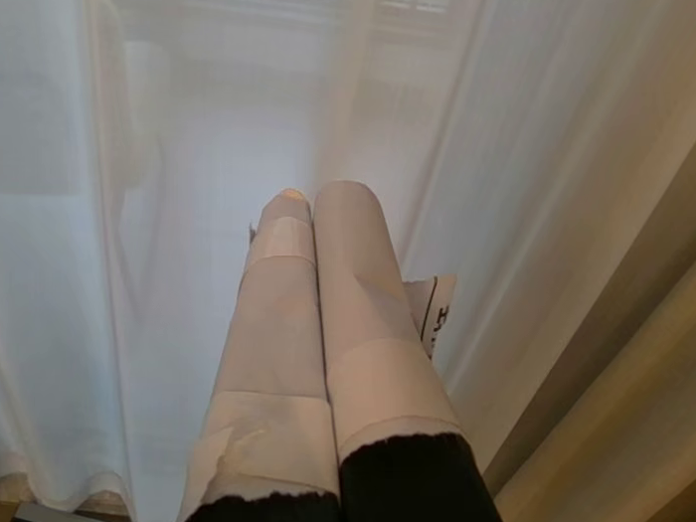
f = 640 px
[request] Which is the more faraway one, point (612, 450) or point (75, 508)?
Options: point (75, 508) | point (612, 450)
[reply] point (75, 508)
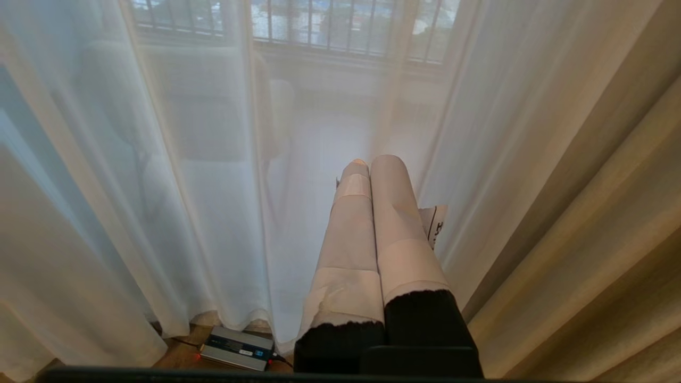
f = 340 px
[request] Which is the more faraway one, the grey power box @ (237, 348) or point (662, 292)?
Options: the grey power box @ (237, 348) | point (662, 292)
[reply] the grey power box @ (237, 348)
